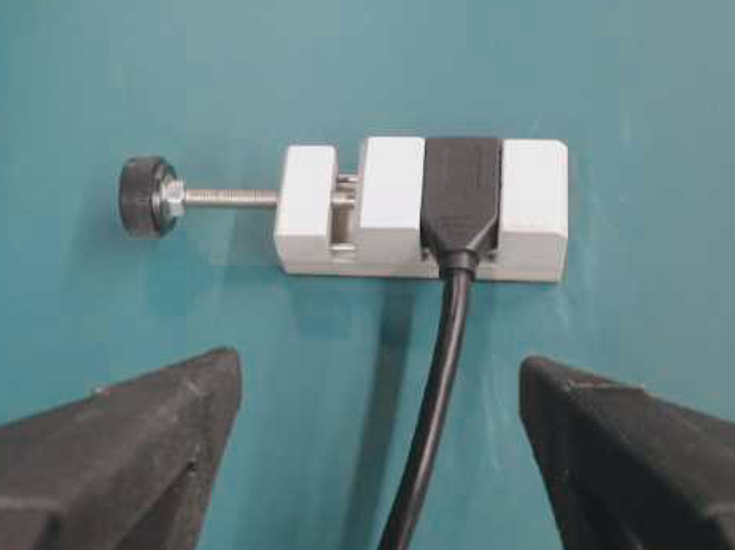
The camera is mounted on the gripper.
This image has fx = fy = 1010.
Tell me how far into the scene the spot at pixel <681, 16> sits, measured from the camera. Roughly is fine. I'd say 11 in.
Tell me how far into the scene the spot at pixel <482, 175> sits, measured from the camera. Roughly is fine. I'd say 9 in.
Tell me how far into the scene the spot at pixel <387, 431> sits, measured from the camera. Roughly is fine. I'd say 9 in.
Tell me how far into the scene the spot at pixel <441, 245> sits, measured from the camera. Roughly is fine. I'd say 8 in.
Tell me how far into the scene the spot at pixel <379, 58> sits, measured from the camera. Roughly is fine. I'd say 11 in.
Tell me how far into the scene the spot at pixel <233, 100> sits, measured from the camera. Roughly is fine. I'd say 11 in.
